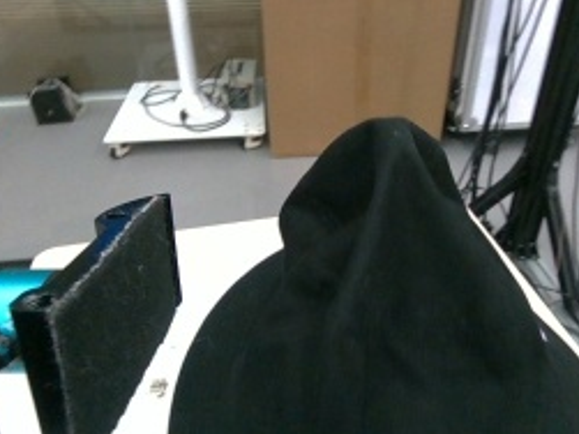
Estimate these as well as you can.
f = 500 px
Tell me how far into the scene the hat crown at column 390, row 305 sits, measured from the camera. Use a full sentence. Answer: From the lens, the hat crown at column 390, row 305 is about 0.19 m away.
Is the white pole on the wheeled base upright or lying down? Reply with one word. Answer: Upright
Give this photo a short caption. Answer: Black fabric item on a white table
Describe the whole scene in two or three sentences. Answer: A black fabric item that looks like a soft hat with a peaked top lies on a white tabletop, with a worn black gripper finger at the left. Behind the table is a grey floor with a white pole on a wheeled base and a large brown panel or box. A black stand and some cables are on the right.
Range to point column 44, row 146? Use a full sentence. Answer: In camera coordinates, point column 44, row 146 has a depth of 2.27 m.
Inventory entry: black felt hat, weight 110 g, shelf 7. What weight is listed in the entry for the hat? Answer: 110 g
How far from the camera would you say point column 554, row 77 is? Use a full sentence. Answer: The range from the camera to point column 554, row 77 is 1.20 m.
Estimate how far from the lens point column 139, row 61 is. Use a full sentence. Answer: Along the camera's viewing axis, point column 139, row 61 is 2.59 m out.
